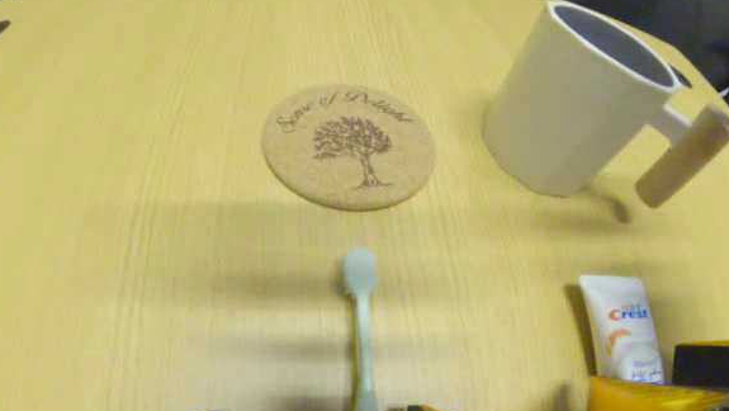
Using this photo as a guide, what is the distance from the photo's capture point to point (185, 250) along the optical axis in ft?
0.570

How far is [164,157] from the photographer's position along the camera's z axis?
0.655 ft

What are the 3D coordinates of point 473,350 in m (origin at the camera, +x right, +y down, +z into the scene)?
(0.053, 0.074, 0.173)

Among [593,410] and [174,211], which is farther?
[174,211]

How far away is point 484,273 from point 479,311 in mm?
23

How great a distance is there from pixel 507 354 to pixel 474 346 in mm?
19

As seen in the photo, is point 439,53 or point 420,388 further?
point 439,53

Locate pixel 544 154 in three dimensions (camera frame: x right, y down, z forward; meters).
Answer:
(0.102, -0.035, 0.214)

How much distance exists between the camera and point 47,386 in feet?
0.404

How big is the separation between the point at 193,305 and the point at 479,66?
0.277 meters

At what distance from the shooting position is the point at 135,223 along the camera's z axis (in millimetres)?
176

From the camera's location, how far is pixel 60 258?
0.158m

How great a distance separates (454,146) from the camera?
240 mm

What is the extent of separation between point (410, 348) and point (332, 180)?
99 millimetres

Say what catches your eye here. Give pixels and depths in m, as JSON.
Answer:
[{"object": "counter", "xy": [28, 270], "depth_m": 0.150}]

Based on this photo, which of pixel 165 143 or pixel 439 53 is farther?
pixel 439 53

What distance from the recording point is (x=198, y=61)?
0.249m

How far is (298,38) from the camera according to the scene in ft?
0.911
